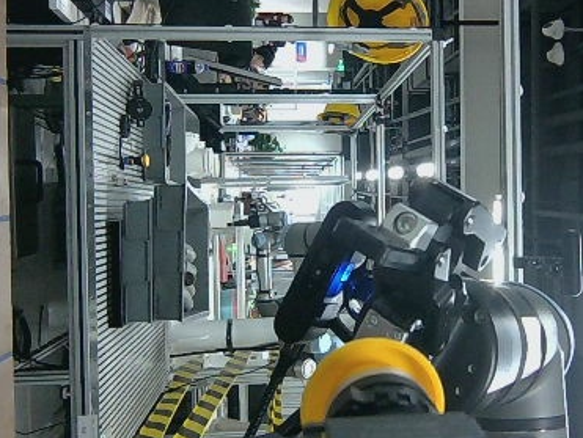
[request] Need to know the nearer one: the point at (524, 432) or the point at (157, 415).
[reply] the point at (524, 432)
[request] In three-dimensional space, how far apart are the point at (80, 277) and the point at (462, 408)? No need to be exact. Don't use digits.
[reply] five feet
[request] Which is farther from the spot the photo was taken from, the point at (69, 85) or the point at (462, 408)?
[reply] the point at (69, 85)
